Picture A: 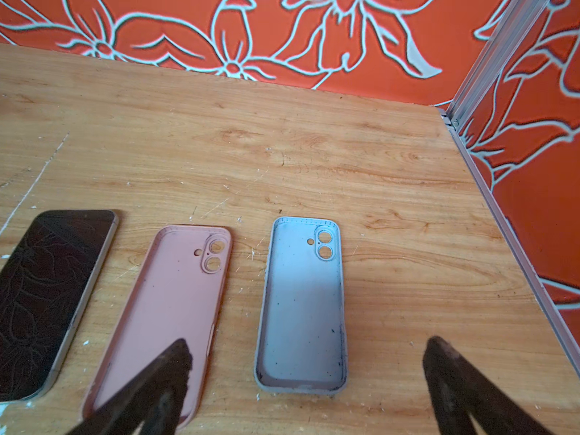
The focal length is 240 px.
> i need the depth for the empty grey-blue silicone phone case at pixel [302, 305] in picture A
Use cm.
It's roughly 22.3 cm from the lens.
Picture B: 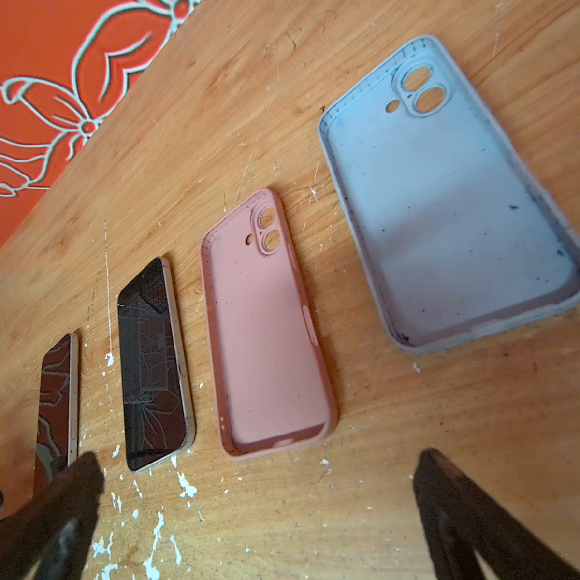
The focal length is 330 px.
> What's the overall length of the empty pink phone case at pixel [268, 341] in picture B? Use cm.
close to 15.2 cm
